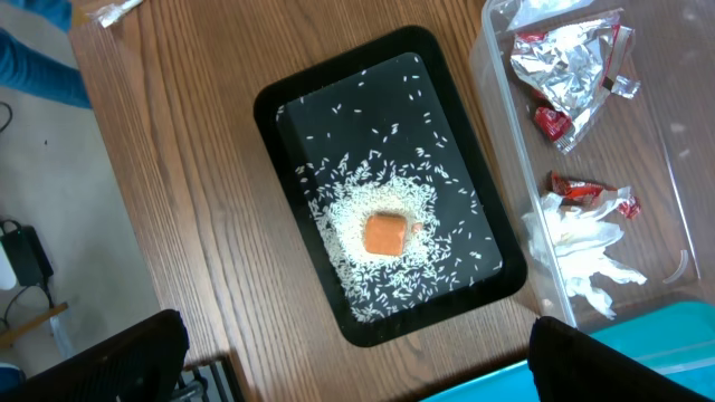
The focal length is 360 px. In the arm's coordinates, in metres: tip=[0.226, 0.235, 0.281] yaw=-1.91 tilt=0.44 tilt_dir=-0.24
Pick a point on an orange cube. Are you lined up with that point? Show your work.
Orange cube: pixel (385, 228)
Spot straight below the gripper: (369, 232)
Gap right in the picture ≈ 0.016 m
Gap up in the picture ≈ 0.005 m
Picture right, in the arm's axes = (cos(yaw), sin(yaw)) = (cos(-1.91), sin(-1.91)) = (-0.333, -0.943)
Picture up, in the arm's axes = (-sin(yaw), cos(yaw)) = (0.943, -0.333)
Move = gap right × picture right + gap up × picture up = 0.016 × (-0.333, -0.943) + 0.005 × (0.943, -0.333) = (-0.001, -0.017) m
Target = tip + move = (0.226, 0.235) + (-0.001, -0.017) = (0.225, 0.218) m
Length of the move = √((-0.001)² + (-0.017)²) = 0.017 m
Lined up (within 0.02 m)? 0.017 < 0.02, so yes
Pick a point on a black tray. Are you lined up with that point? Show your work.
Black tray: pixel (413, 40)
Spot straight below the gripper: (369, 232)
Gap right in the picture ≈ 0.042 m
Gap up in the picture ≈ 0.193 m
Picture right, in the arm's axes = (cos(yaw), sin(yaw)) = (cos(-1.91), sin(-1.91)) = (-0.333, -0.943)
Picture up, in the arm's axes = (-sin(yaw), cos(yaw)) = (0.943, -0.333)
Move = gap right × picture right + gap up × picture up = 0.042 × (-0.333, -0.943) + 0.193 × (0.943, -0.333) = (0.168, -0.104) m
Target = tip + move = (0.226, 0.235) + (0.168, -0.104) = (0.394, 0.131) m
Length of the move = √(0.168² + (-0.104)²) = 0.198 m
Lined up (within 0.02 m)? 0.198 ≥ 0.02, so no
